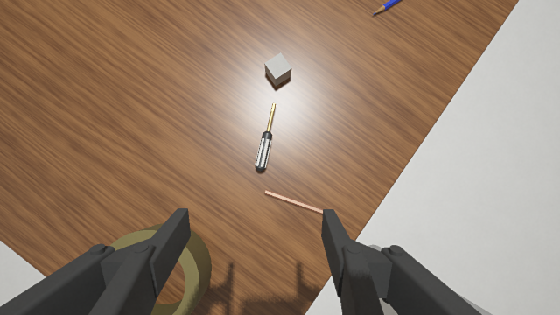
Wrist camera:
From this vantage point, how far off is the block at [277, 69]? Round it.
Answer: 30 centimeters
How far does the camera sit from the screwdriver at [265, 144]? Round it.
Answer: 30 centimeters
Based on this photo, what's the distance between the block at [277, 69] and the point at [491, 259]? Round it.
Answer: 109 centimeters
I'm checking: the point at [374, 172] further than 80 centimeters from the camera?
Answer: no
